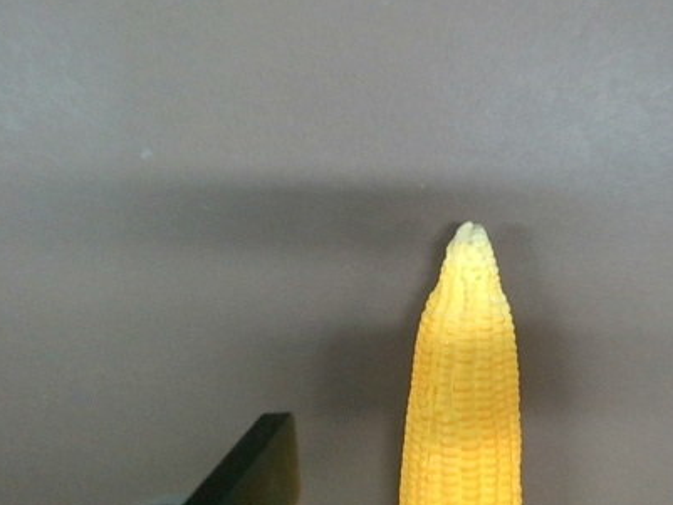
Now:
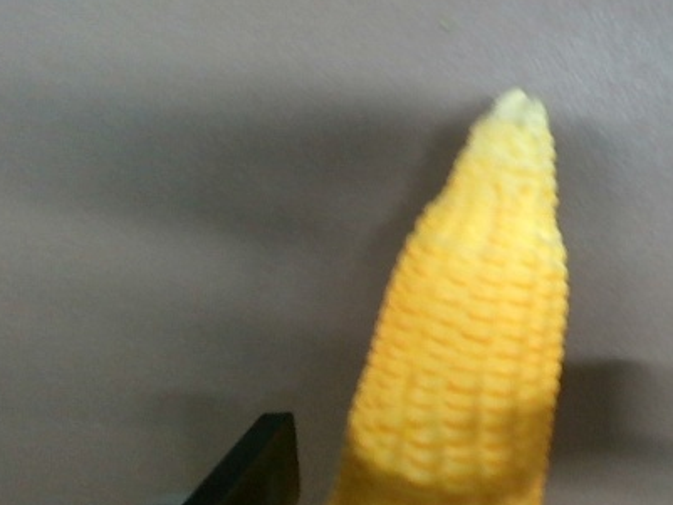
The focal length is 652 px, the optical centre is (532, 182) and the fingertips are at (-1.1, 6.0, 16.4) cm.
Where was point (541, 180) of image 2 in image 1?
[487, 270]
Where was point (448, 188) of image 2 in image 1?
[438, 283]
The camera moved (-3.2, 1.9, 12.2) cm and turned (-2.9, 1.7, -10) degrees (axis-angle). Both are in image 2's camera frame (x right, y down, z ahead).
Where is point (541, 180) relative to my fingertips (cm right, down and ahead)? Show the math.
In image 1: (487, 270)
Lens distortion: small
With the camera's turn undone = (487, 270) rotated by (2.9, -1.7, 10) degrees = (456, 226)
Disparity in x = 456 - 541 = -85 px
Pixels from centre = 456 - 532 = -76 px
Depth = (focal length · move right - pixels from centre · move ahead) / disparity = (652 · (-3.2) - (-76) · 12.2) / (-85) = (-2086.4 - (-927.2)) / (-85) = -1159.2 / (-85) = 13.6 cm
Right of the camera = (x - centre x) · depth / focal length = (541 - 532) · 13.6 / 652 = 0.2 cm
Down from the camera = (y - centre y) · depth / focal length = (180 - 182) · 13.6 / 652 = 0.0 cm
Offset = (right, down, depth) - fingertips = (0.2, 0.0, 13.6) - (-1.1, 6.0, 16.4) = (1.3, -6.0, -2.8) cm
Would the fingertips close on that exact spot? no
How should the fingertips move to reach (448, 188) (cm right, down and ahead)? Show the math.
In image 1: (438, 283)
Lens distortion: small
With the camera's turn undone = (438, 283) rotated by (2.9, -1.7, 10) degrees = (406, 231)
Disparity in y = 231 - 188 = 43 px
Pixels from centre = 231 - 182 = 49 px
Depth = (focal length · move down - pixels from centre · move ahead) / disparity = (652 · 1.9 - 49 · 12.2) / 43 = (1238.8 - 597.8) / 43 = 641 / 43 = 14.9 cm
Right of the camera = (x - centre x) · depth / focal length = (448 - 532) · 14.9 / 652 = -1.9 cm
Down from the camera = (y - centre y) · depth / focal length = (188 - 182) · 14.9 / 652 = 0.1 cm
Offset = (right, down, depth) - fingertips = (-1.9, 0.1, 14.9) - (-1.1, 6.0, 16.4) = (-0.8, -5.9, -1.5) cm
Would the fingertips close on that exact spot? no
